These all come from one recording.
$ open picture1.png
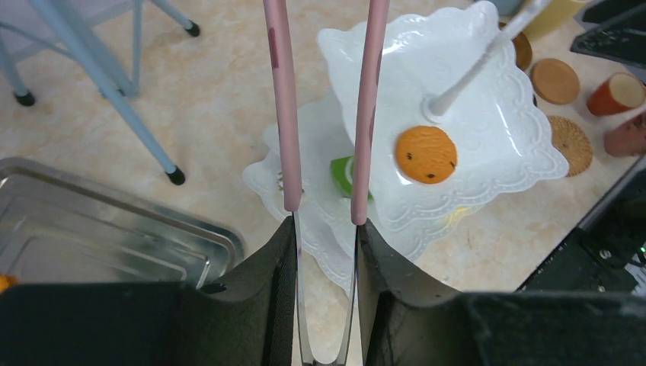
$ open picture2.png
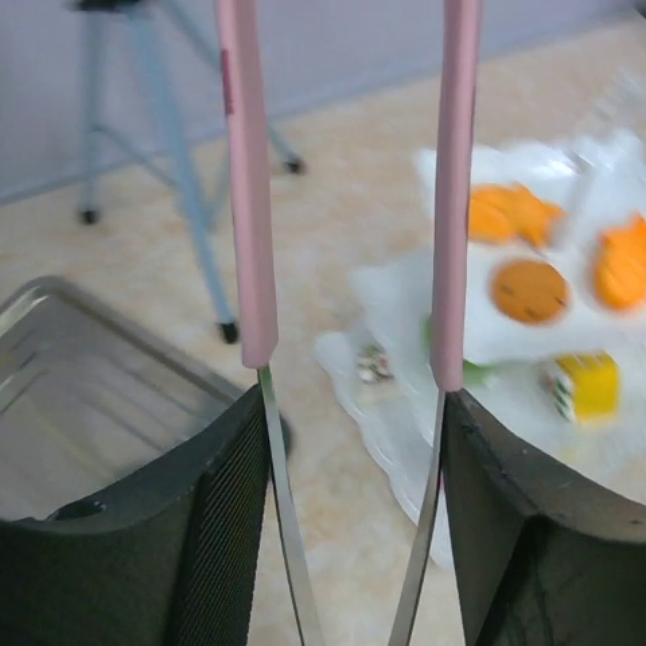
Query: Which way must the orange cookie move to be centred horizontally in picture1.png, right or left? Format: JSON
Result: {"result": "left"}
